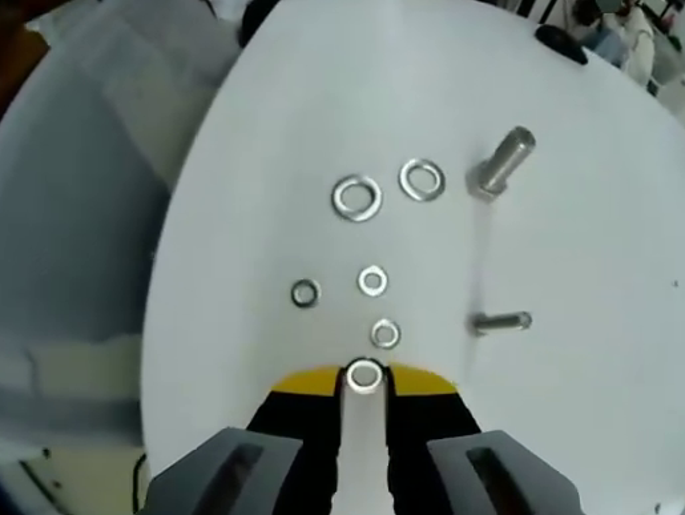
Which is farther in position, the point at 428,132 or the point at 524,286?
the point at 428,132

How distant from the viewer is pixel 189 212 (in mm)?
196

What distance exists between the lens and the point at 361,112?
0.21 metres

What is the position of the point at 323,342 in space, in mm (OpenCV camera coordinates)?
(-12, 53, 171)

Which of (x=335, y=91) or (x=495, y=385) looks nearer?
(x=495, y=385)

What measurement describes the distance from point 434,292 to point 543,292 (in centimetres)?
9.1

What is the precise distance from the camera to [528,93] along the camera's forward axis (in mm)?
223

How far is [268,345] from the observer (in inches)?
6.74

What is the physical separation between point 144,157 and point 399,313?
24.7 centimetres

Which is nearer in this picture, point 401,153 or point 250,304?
point 250,304

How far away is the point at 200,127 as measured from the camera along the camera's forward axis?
0.22m

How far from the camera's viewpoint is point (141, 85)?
170 mm

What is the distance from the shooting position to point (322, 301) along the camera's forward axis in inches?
6.98

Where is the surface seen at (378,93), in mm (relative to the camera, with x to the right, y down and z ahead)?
(31, -145, 219)

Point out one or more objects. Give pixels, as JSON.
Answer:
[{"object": "small washer", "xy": [351, 377]}]

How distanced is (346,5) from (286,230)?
334 mm

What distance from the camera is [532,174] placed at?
0.20 meters

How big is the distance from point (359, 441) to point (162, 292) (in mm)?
174
